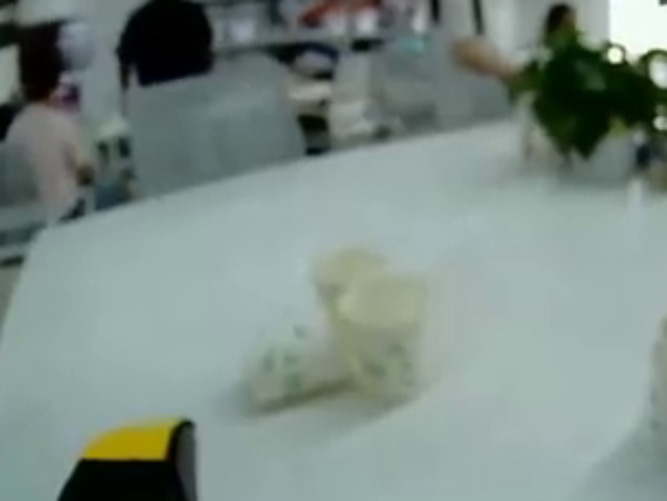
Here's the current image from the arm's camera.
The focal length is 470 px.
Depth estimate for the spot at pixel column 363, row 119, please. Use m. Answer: Looks like 2.752 m.
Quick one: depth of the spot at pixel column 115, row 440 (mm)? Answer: 98 mm.
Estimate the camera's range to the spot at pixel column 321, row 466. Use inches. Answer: Roughly 12.3 in from the viewpoint.
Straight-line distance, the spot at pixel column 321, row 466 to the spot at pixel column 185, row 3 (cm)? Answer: They're about 242.6 cm apart.
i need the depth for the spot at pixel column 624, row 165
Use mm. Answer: About 765 mm from the camera.
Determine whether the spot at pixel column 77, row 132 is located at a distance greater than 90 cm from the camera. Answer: Yep
